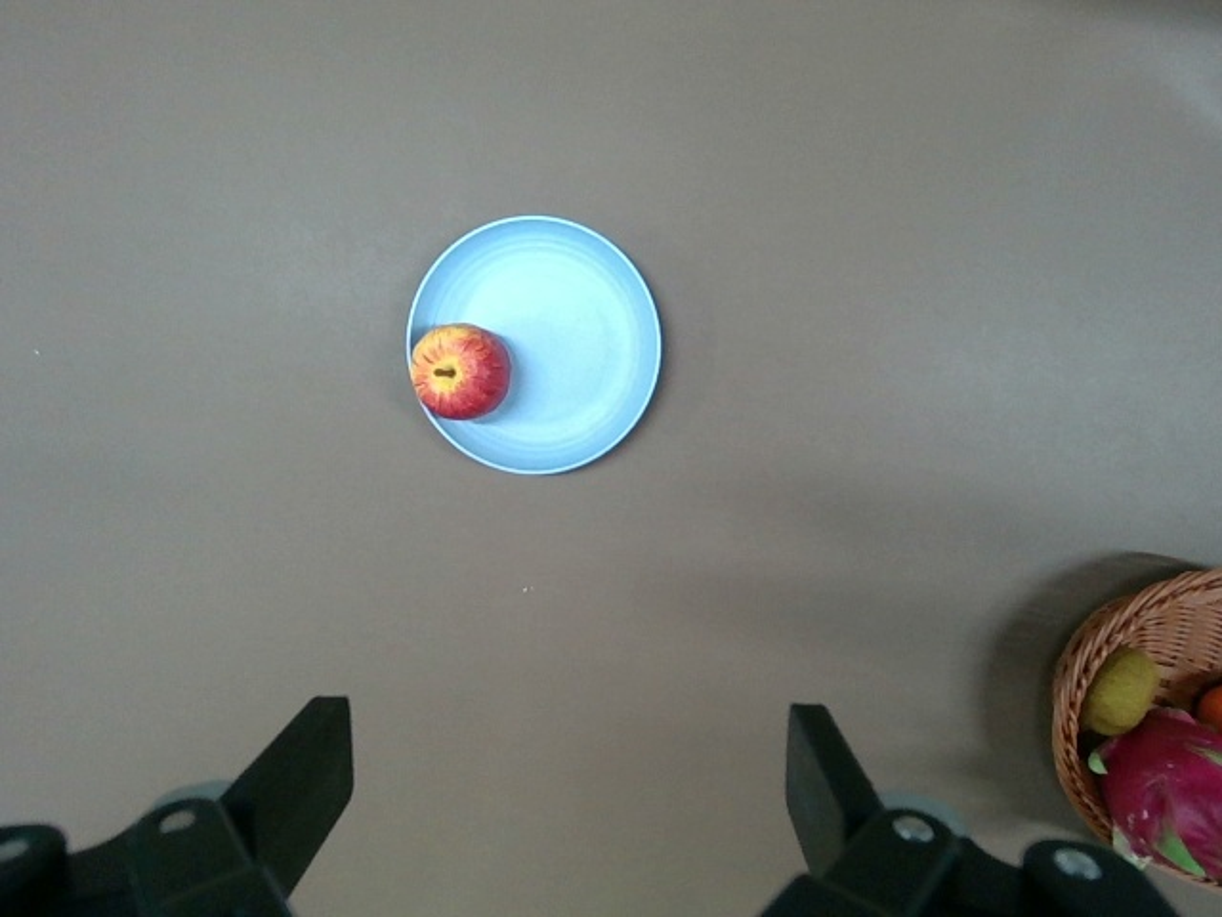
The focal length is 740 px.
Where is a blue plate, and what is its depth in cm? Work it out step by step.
Pixel: (541, 281)
Edges: (533, 216), (533, 472)
Apparent size = 472 - 216 = 256 px
Actual size ≈ 19.9 cm
Distance = focal length × actual size / apparent size = 740 × 19.9 / 256 = 57.5 cm
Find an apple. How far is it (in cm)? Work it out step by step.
Pixel: (461, 362)
Edges: (411, 371), (510, 371)
Apparent size = 510 - 411 = 99 px
Actual size ≈ 7.3 cm
Distance = focal length × actual size / apparent size = 740 × 7.3 / 99 = 54.6 cm
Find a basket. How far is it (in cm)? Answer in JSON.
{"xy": [1173, 619], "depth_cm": 57.8}
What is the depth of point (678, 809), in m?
0.640
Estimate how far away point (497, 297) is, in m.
0.586
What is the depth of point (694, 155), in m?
0.575
